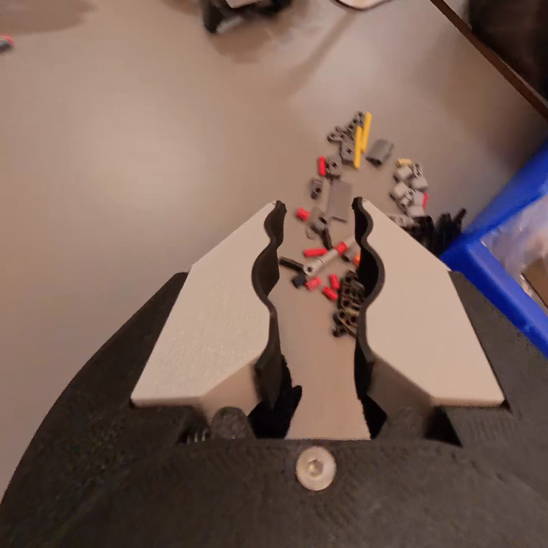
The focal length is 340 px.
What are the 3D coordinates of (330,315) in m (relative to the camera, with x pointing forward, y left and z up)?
(0.218, -0.039, -0.025)

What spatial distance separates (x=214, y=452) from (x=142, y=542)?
0.040ft

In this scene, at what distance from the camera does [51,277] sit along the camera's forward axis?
0.196 m

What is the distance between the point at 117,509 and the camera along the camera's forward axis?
0.173 feet

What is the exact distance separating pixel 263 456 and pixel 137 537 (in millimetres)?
17

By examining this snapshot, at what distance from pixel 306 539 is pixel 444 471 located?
21mm

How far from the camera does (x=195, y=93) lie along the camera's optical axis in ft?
0.785

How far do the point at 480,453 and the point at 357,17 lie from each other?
372 millimetres

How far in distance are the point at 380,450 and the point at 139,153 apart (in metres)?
0.222

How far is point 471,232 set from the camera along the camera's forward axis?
8.01 inches

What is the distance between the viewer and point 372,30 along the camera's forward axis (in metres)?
0.293

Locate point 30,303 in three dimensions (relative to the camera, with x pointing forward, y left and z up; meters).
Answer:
(0.192, 0.119, -0.012)

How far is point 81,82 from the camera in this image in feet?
0.737

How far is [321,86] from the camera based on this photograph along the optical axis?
26.4 cm

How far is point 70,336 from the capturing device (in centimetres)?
19.2

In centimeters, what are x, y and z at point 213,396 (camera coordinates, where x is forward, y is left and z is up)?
(6.8, 1.0, -2.2)

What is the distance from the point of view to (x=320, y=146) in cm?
24.9
